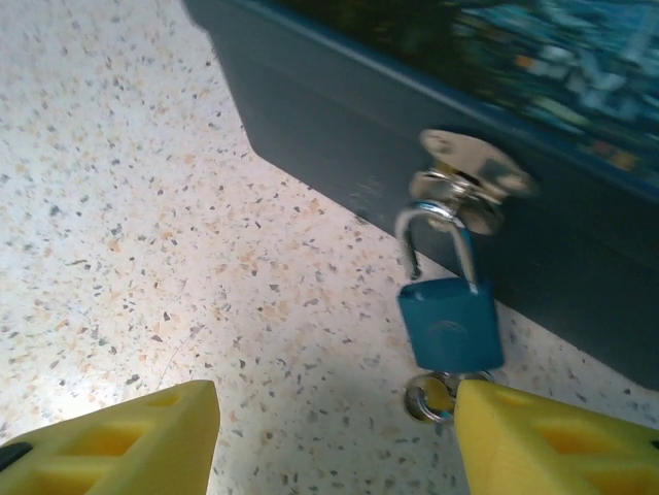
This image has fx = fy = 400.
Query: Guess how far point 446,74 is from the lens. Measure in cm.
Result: 7.1 centimetres
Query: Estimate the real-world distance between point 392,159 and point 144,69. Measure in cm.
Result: 13.3 centimetres
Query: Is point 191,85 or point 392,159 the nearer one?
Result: point 392,159
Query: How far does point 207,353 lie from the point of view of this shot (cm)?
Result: 13.0 centimetres
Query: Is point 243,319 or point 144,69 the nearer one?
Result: point 243,319
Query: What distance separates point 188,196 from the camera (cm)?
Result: 15.0 centimetres
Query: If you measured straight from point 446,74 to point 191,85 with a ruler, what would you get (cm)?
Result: 13.1 centimetres
